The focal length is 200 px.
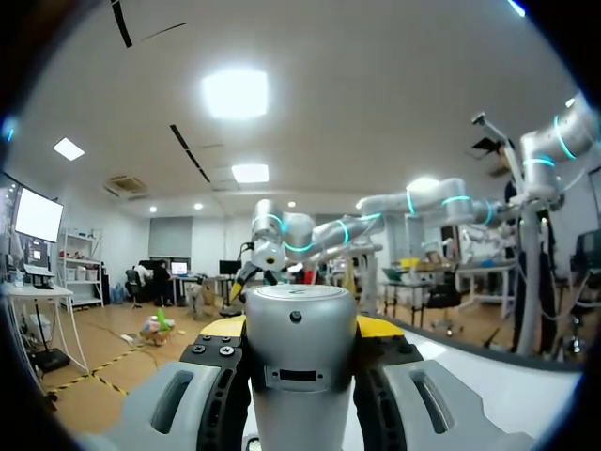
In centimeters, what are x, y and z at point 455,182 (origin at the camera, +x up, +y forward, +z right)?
(19.3, 59.2, 58.5)

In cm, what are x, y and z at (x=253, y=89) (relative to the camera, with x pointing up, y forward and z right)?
(133.4, 146.6, -48.6)

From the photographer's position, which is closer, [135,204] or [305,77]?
[305,77]

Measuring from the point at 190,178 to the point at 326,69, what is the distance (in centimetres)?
295.6

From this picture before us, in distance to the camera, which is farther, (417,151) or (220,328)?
(417,151)

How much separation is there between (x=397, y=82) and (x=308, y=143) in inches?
58.35

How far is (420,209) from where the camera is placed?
28.24 inches

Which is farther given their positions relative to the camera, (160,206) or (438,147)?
(160,206)

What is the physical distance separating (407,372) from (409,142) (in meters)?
3.158

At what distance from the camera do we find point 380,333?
8.0cm

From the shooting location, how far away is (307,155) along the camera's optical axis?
2.894m

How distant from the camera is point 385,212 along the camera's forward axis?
803mm

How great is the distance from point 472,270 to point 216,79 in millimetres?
4343

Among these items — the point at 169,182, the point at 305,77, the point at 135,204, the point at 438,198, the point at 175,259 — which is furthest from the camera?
the point at 175,259

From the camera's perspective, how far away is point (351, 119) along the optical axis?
2088mm

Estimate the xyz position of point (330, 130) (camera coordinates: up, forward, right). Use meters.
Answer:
(1.312, 2.304, 0.320)

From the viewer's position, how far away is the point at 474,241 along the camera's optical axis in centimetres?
271.3

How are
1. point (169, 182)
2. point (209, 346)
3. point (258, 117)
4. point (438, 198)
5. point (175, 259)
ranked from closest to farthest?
point (209, 346), point (438, 198), point (258, 117), point (169, 182), point (175, 259)

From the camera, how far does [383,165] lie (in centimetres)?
320.7

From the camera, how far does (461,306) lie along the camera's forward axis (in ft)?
8.231

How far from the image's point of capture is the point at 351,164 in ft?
10.511

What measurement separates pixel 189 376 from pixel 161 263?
5.318 metres

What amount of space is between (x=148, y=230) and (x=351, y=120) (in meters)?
5.445
